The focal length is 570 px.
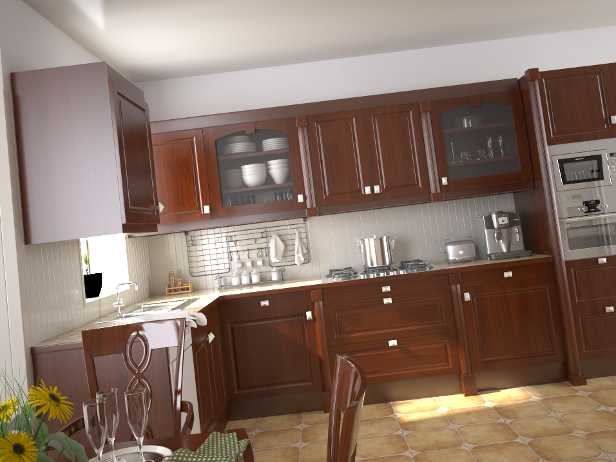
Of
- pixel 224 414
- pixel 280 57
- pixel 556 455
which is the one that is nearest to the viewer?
pixel 556 455

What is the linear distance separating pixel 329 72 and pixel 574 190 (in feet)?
6.37

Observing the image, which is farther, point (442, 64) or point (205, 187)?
point (442, 64)

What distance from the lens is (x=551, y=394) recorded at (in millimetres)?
3553

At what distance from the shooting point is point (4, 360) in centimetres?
243

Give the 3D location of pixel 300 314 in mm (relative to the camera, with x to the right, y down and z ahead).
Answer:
(-48, 542, 3758)

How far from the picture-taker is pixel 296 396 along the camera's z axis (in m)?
3.78

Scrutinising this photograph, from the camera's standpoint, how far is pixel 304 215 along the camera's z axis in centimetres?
388

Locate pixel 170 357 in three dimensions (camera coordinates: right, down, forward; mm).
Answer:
(-601, 552, 2542)

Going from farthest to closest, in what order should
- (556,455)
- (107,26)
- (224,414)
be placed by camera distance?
(224,414), (107,26), (556,455)

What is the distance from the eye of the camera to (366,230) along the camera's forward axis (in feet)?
14.2

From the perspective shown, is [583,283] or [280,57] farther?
[280,57]

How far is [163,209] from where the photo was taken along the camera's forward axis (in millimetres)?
3883

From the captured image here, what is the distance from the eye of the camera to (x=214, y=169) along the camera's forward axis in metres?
3.87

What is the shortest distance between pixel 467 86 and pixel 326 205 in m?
1.27

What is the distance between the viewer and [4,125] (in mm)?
2455

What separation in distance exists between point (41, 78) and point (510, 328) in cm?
308

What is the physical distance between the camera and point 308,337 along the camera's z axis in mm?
3753

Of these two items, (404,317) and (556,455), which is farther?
(404,317)

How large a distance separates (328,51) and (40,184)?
2.33 meters

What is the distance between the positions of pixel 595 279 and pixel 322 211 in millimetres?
1831

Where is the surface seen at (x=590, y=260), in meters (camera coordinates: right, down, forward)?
(1.84, 0.19, 3.72)

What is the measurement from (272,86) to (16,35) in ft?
6.66
